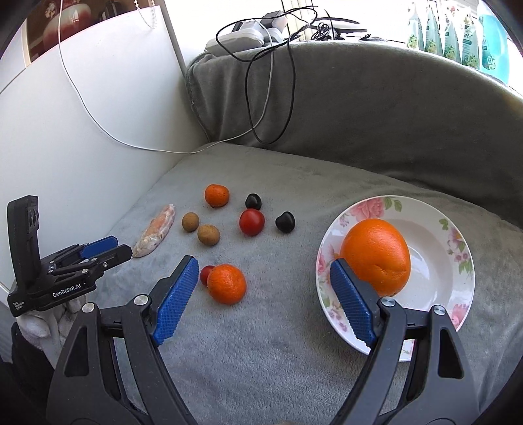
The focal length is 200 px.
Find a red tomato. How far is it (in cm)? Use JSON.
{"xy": [251, 219], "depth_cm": 23.9}
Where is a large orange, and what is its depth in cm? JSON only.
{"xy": [226, 279], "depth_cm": 17.5}
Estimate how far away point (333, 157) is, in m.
0.33
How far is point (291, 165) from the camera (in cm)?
32.3
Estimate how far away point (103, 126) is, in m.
0.26
